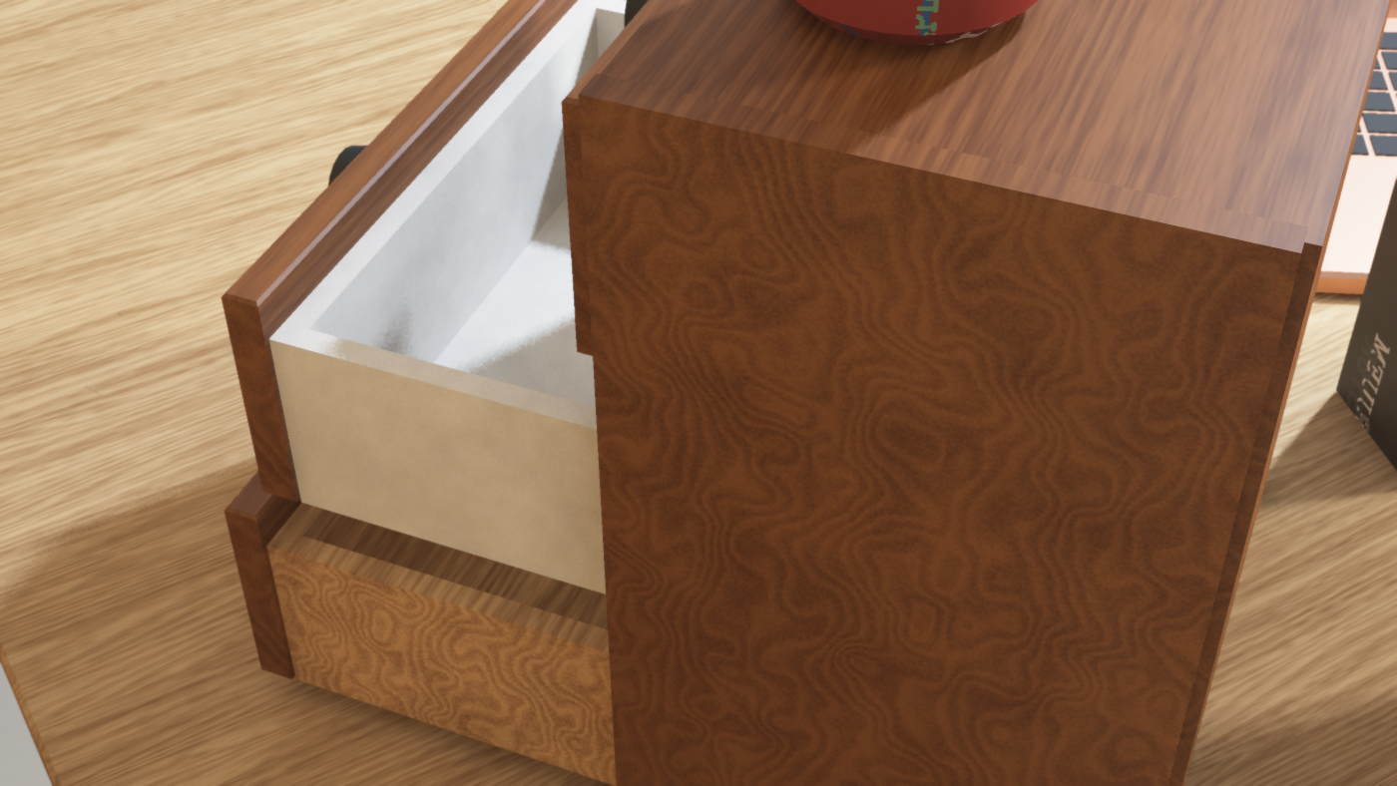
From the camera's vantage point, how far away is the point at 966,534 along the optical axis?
0.45m

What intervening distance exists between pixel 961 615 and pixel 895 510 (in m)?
0.04

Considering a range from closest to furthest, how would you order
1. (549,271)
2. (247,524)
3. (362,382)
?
(362,382)
(247,524)
(549,271)

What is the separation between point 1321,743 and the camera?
629mm

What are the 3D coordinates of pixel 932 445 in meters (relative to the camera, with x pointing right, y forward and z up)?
(0.054, 0.441, -0.012)

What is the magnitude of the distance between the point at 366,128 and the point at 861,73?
52.9cm

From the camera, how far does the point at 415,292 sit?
59.6 cm

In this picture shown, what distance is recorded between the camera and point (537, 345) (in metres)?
0.63

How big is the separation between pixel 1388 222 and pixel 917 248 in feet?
1.20

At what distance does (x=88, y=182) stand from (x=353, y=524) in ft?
1.08

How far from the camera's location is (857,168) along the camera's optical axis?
1.313ft

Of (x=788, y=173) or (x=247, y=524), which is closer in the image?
(x=788, y=173)

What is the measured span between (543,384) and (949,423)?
0.21 meters

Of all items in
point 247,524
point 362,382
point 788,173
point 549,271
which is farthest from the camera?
point 549,271

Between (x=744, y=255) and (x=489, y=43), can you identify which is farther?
(x=489, y=43)

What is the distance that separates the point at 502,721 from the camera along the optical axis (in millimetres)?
609

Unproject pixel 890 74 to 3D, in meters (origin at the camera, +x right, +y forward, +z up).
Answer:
(0.043, 0.423, 0.071)

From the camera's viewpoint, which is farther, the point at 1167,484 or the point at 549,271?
the point at 549,271

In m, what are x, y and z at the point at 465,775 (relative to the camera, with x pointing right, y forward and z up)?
(-0.076, 0.621, -0.125)

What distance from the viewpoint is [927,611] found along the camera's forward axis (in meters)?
0.48

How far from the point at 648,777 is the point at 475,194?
19.5 centimetres

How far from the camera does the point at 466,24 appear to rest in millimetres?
985

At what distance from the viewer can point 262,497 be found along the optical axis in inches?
23.43
